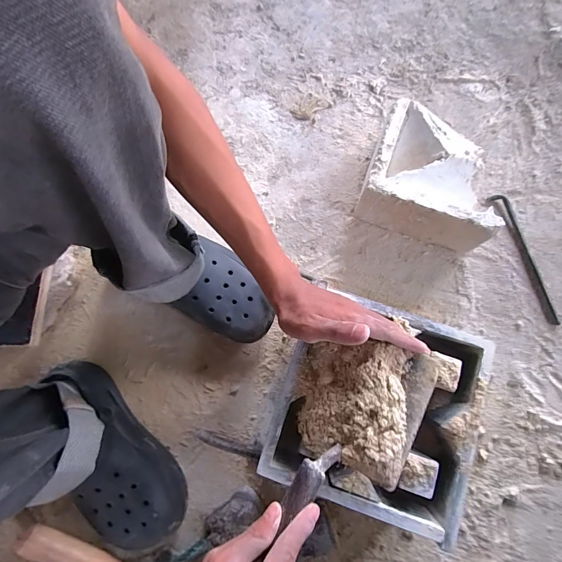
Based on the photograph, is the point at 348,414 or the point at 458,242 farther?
the point at 458,242

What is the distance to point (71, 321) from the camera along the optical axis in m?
0.56

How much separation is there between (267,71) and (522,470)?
794 mm

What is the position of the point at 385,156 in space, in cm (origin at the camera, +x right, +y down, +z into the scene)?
(15.4, -18.2, 48.5)

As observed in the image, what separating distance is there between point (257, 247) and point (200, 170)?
0.09 metres

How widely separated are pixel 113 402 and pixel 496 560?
57.7 cm

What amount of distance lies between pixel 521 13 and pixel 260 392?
882mm

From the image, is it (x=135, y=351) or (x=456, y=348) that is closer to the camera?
(x=456, y=348)

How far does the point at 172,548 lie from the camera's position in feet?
1.64

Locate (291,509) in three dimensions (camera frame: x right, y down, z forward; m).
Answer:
(0.010, 0.196, 0.296)

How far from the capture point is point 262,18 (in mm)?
678

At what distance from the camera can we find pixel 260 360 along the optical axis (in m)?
0.54

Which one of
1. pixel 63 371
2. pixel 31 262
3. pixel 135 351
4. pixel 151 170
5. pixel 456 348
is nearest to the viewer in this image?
pixel 151 170

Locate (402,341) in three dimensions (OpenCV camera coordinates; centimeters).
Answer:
(12.5, 6.1, 34.1)

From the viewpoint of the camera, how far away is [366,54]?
652 millimetres

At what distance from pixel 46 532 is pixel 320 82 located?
804 millimetres

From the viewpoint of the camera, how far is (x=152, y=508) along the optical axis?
446 mm

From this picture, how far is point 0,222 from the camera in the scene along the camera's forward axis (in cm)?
20.2

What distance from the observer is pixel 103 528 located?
1.491 ft

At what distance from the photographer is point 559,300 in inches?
20.83

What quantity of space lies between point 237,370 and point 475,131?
597mm

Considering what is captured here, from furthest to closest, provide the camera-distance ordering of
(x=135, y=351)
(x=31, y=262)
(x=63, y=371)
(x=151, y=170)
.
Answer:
1. (x=135, y=351)
2. (x=63, y=371)
3. (x=31, y=262)
4. (x=151, y=170)

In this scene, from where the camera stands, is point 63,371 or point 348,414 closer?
point 348,414
